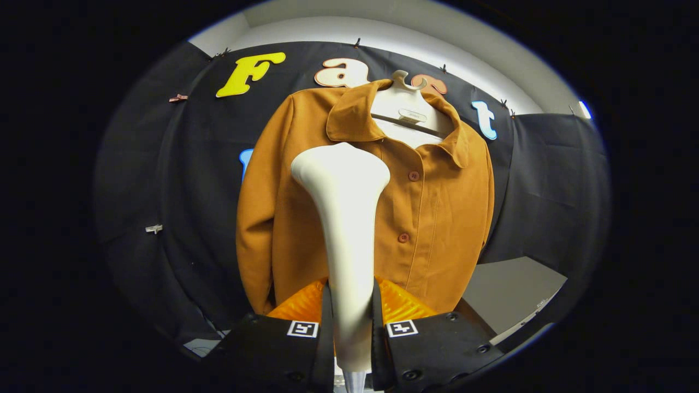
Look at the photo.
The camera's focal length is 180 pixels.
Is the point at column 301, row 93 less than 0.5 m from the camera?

Yes.

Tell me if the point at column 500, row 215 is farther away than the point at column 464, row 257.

Yes.

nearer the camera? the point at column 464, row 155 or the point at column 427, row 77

The point at column 464, row 155.

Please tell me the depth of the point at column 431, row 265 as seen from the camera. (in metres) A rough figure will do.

Around 0.25 m.

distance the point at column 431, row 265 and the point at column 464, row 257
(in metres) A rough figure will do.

Around 0.07 m.

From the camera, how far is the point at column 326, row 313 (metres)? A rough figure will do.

Around 0.08 m.

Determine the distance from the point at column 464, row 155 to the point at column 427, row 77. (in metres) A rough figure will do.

Around 0.73 m.

